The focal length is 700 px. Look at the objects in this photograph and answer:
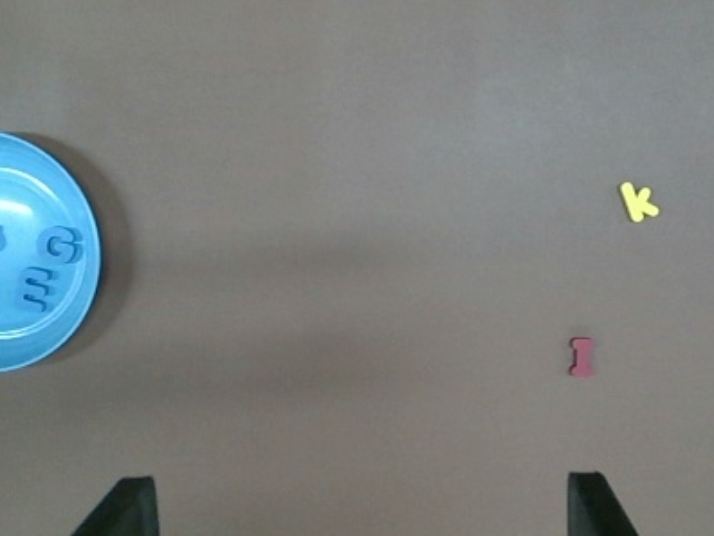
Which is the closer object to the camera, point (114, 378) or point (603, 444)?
point (603, 444)

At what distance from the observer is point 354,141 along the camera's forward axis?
22.40 inches

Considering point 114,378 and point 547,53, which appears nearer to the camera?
point 547,53

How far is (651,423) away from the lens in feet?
1.874

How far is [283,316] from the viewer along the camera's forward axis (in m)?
0.593

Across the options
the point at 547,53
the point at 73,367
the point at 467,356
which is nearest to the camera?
the point at 547,53

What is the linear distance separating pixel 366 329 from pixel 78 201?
257 mm

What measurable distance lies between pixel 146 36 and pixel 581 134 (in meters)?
0.364

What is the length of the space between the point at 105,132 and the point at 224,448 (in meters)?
0.284

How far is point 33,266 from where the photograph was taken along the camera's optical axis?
60.6 cm

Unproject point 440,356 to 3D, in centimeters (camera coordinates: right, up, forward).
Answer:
(7.1, -7.3, 58.3)

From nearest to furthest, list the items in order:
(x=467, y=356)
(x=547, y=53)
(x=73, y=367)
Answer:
(x=547, y=53), (x=467, y=356), (x=73, y=367)

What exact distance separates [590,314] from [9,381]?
49.7 cm

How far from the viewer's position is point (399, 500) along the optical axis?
0.603m

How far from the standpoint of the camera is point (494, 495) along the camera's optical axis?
59.3 cm

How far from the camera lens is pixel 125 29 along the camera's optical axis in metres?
0.578

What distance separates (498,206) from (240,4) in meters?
0.267

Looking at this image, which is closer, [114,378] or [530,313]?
[530,313]

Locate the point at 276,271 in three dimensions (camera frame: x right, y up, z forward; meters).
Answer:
(-0.066, -0.002, 0.589)

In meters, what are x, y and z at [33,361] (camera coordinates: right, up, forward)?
(-0.262, -0.076, 0.591)

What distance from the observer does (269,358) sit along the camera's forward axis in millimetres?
599

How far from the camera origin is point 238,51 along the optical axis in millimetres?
570

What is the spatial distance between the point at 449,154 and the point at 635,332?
0.697 ft
